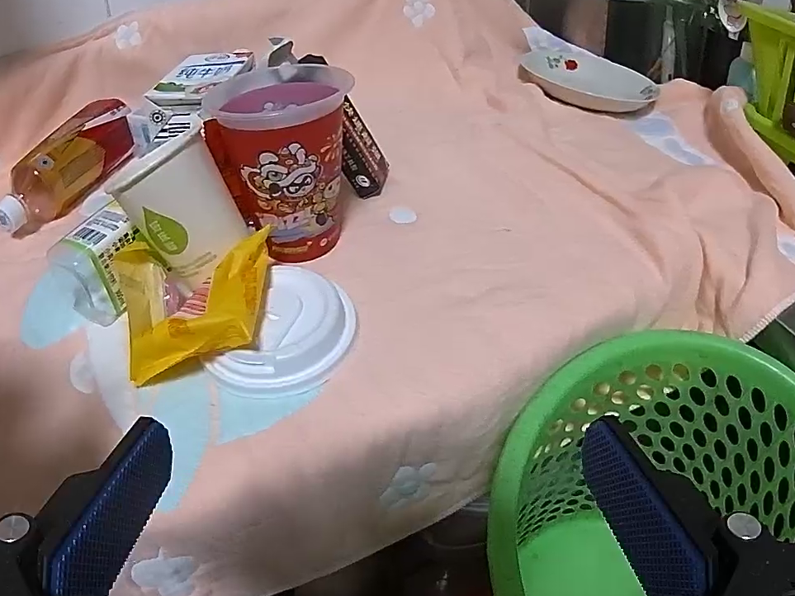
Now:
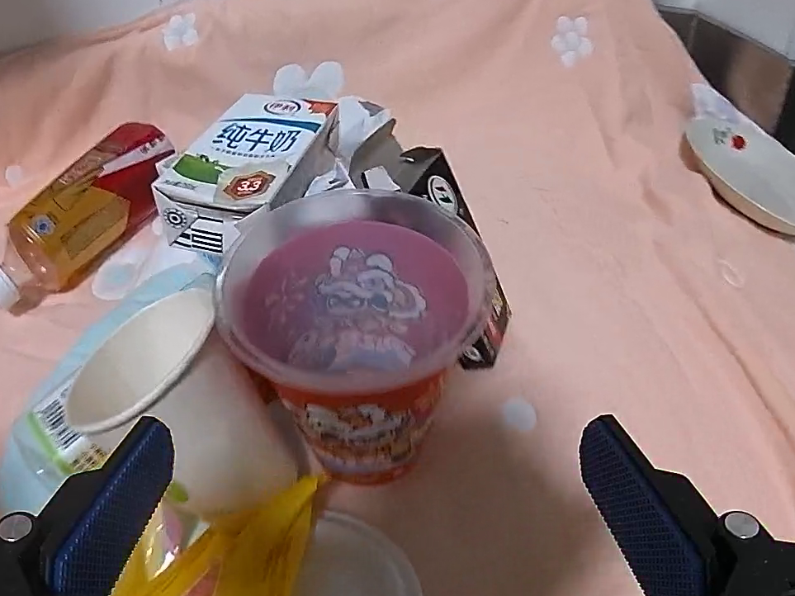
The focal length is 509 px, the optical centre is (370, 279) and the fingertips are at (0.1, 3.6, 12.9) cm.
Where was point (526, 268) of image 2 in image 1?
[398, 149]
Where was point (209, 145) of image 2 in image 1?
[173, 78]
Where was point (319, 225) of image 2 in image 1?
[254, 89]
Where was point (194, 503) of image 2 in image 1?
[188, 253]
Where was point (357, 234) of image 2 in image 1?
[278, 91]
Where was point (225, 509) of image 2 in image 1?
[210, 253]
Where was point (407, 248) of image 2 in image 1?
[310, 93]
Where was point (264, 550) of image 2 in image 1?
[240, 265]
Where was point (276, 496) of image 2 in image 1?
[242, 243]
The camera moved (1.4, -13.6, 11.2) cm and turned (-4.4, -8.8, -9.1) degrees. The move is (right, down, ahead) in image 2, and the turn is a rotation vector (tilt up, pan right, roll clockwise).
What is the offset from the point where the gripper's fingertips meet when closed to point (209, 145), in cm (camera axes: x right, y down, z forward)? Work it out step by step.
Match in image 1: (173, 78)
Lens distortion: too large to triangulate
Depth by eye ≈ 25.5 cm
Right of the camera ≈ -8.6 cm
Down from the camera ≈ -7.1 cm
Offset = (right, down, depth) − fingertips = (-8.6, -7.1, 25.5) − (0.1, 3.6, 12.9) = (-8.7, -10.7, 12.6) cm
Is that point where the fingertips would close? no
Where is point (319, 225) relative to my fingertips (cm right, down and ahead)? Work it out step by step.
Match in image 1: (254, 89)
Lens distortion: too large to triangulate
Depth by eye ≈ 19.9 cm
Right of the camera = (x − centre x) × depth / focal length = (319 − 370) × 19.9 / 509 = -2.0 cm
Down from the camera = (y − centre y) × depth / focal length = (225 − 279) × 19.9 / 509 = -2.1 cm
Offset = (right, down, depth) − fingertips = (-2.0, -2.1, 19.9) − (0.1, 3.6, 12.9) = (-2.1, -5.7, 7.0) cm
Is that point where the fingertips would close? no
